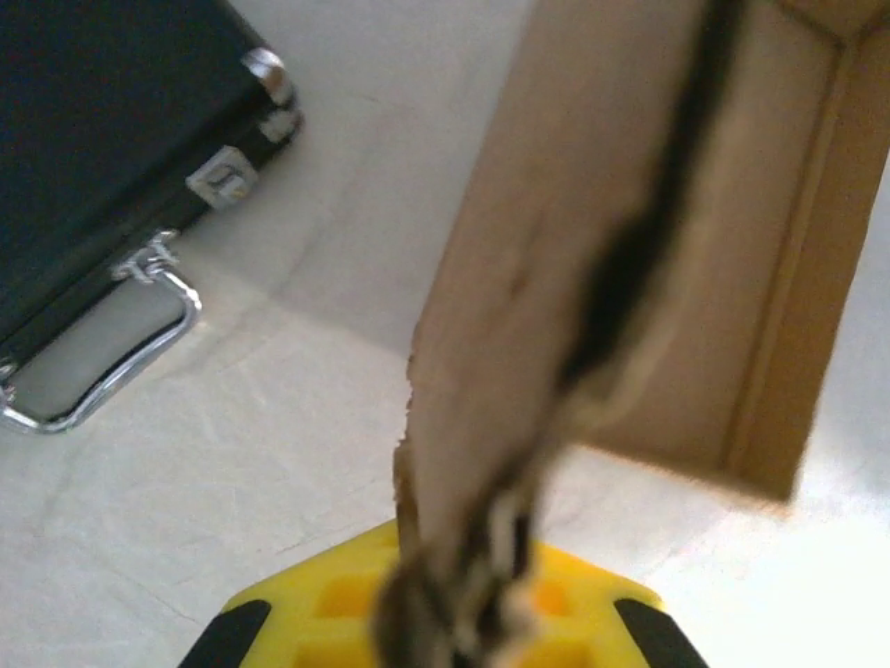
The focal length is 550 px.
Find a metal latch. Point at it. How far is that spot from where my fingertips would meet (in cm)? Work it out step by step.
Where the fingertips would meet: pixel (441, 542), depth ≈ 9.3 cm
Metal latch: pixel (227, 177), depth ≈ 24.8 cm
Forward = object depth − fingertip depth = 24.8 − 9.3 = 15.5 cm
Right of the fingertips ≈ -9.6 cm
Down from the fingertips ≈ -10.7 cm
Straight-line distance = √(forward² + right² + down²) = √(15.5² + (-9.6)² + (-10.7)²) = 21.1 cm
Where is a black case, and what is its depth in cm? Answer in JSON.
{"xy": [146, 110], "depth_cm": 21.8}
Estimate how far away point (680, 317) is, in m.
0.28
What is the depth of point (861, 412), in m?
0.30
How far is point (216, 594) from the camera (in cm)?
27.2
